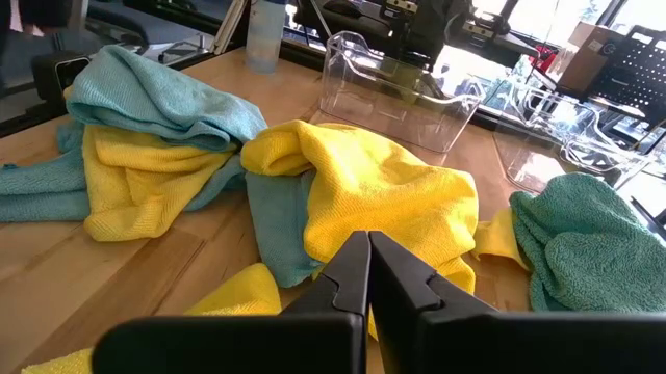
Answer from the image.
The bright yellow microfiber towel near (x=246, y=296) sits on which side of the fingers, left or right?
Left
how far left right up down to get on the teal fuzzy microfiber towel near (x=595, y=255)
Right 23.4 cm / down 11.7 cm
in the cam frame, jaws up or down toward the bright yellow microfiber towel near (x=246, y=296)
Down
What forward distance along the approach axis separates the fingertips from the bright yellow microfiber towel near (x=246, y=296)?
8.7 cm
